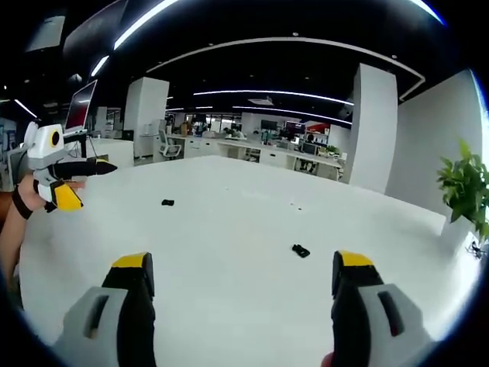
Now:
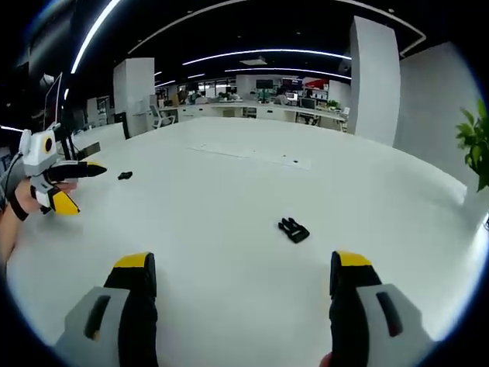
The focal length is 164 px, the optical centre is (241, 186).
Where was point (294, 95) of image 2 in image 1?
[296, 139]
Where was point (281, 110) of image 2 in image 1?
[283, 154]
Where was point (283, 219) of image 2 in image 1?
[294, 245]
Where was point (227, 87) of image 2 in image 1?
[232, 123]
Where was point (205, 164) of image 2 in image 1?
[234, 205]
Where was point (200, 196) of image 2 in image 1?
[238, 228]
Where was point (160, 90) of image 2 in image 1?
[168, 115]
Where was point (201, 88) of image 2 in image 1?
[207, 120]
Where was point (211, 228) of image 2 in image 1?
[252, 248]
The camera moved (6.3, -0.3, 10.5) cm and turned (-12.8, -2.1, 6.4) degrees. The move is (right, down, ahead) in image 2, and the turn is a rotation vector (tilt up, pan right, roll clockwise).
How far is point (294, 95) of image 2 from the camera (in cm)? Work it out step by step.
In image 1: (296, 139)
Lens distortion: too large to triangulate
Depth ≈ 344.7 cm
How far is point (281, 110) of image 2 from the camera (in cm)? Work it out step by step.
In image 1: (283, 154)
Lens distortion: too large to triangulate
Depth ≈ 187.4 cm
